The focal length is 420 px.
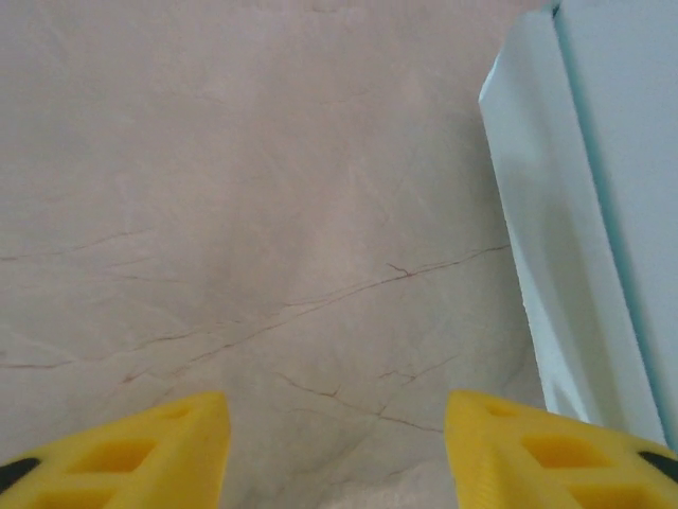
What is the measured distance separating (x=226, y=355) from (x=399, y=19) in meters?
0.11

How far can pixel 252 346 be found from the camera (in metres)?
0.10

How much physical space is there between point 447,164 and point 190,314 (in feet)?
0.28

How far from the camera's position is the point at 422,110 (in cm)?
12.7

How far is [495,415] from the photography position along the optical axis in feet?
0.26

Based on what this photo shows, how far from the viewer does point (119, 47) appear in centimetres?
9.9

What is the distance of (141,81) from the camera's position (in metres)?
0.10

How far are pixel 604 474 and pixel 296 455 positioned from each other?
69 mm

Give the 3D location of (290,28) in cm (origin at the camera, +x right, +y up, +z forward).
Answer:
(-1.2, 6.3, 11.5)

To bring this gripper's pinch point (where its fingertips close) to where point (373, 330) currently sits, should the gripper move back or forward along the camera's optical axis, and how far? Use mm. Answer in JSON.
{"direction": "forward", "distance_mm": 22}

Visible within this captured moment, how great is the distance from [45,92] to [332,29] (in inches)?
2.98

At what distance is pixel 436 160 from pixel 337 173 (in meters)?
0.03

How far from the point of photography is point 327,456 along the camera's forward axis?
0.351ft

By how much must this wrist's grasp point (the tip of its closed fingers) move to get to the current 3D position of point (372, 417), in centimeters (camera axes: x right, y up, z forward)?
(1.0, -0.8, 1.9)

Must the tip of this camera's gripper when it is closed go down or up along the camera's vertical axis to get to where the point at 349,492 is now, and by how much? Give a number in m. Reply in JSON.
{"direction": "down", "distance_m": 0.027}

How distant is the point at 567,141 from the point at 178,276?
0.09 meters

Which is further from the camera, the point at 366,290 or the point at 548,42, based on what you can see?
the point at 366,290

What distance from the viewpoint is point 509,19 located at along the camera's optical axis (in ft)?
0.47

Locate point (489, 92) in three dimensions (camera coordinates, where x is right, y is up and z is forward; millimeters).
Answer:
(43, 44, 112)

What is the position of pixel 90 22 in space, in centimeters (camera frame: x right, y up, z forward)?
(-5.7, 5.5, 9.7)

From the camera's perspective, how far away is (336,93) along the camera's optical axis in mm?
118

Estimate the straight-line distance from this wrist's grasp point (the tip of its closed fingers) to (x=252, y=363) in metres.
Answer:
0.03

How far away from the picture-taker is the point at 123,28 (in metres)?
0.10

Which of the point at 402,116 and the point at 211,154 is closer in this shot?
the point at 211,154
